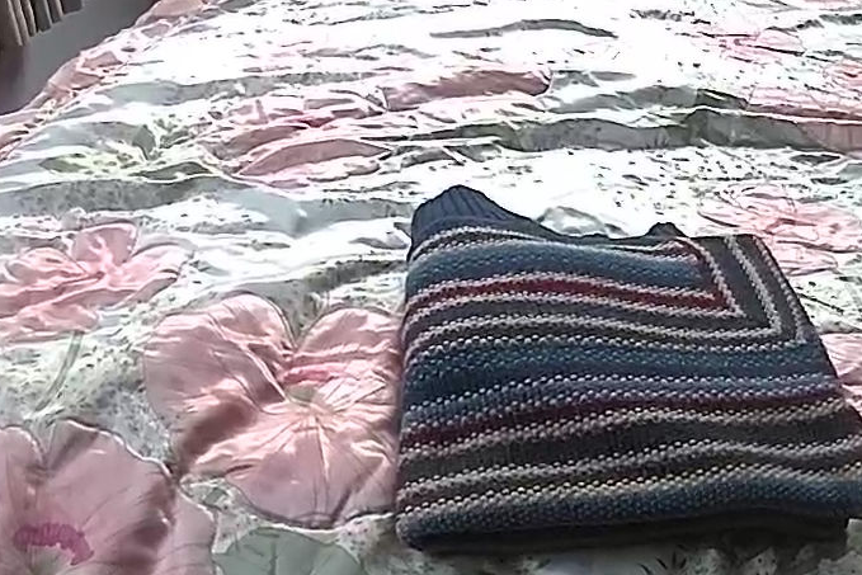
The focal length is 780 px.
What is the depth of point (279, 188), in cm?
62.3
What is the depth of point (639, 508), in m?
0.387
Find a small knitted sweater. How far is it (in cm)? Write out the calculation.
Pixel: (589, 391)
Edge pixels: (403, 370), (833, 370)
Apparent size = 833 - 403 = 430 px
True size ≈ 25.0 cm
Distance = focal length · true size / apparent size = 780 · 25.0 / 430 = 45.3 cm
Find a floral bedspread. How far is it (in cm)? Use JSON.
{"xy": [88, 391], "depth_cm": 42.0}
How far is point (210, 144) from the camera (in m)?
0.665
